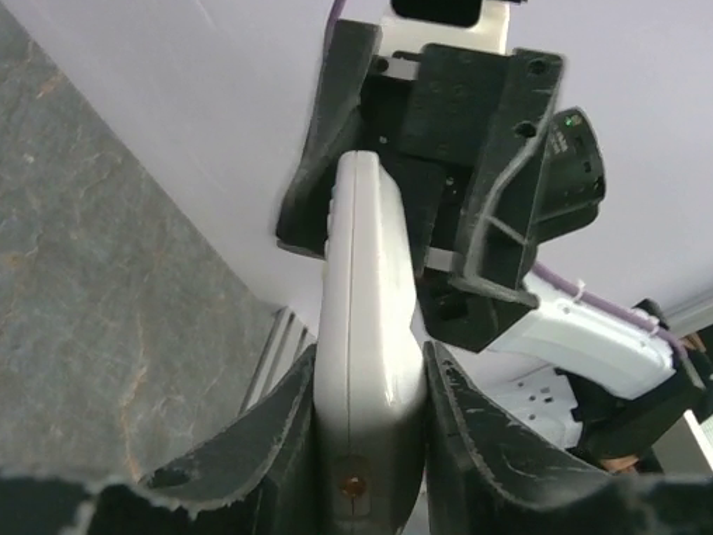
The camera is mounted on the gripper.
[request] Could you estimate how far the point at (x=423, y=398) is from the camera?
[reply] 11.3 centimetres
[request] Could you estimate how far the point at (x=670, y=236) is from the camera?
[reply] 76.5 centimetres
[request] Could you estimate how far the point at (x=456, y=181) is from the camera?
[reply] 25.8 centimetres
